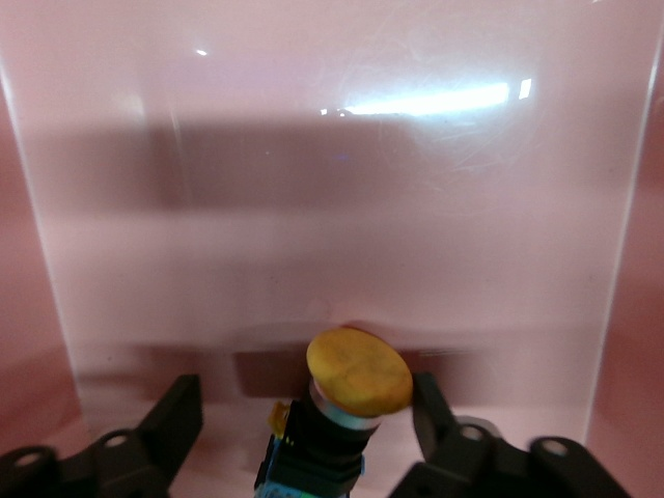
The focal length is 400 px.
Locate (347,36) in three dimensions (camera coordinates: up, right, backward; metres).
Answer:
(0.067, 0.004, -0.126)

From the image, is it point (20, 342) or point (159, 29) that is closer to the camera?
point (159, 29)

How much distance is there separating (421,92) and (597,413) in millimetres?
133

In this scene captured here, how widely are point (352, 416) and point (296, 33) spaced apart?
0.128 meters

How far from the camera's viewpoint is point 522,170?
0.436 ft

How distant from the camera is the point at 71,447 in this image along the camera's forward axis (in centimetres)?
17.6

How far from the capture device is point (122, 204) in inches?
5.76

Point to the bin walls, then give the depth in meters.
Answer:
(633, 259), 0.130 meters

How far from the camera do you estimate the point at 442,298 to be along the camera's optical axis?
0.147 meters

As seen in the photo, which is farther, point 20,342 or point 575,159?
point 20,342

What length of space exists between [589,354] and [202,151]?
0.159m

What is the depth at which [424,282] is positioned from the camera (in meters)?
0.146

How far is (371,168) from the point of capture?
0.136 m

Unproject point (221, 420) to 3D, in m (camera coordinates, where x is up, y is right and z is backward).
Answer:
(-0.072, -0.048, -0.169)

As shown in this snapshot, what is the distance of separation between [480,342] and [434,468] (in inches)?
2.66

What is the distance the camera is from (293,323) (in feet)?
0.506

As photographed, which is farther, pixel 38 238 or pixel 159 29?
pixel 38 238

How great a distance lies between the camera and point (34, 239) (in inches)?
6.02

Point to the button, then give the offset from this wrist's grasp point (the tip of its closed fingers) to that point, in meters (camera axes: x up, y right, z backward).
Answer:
[358,372], offset (0.016, 0.019, 0.021)
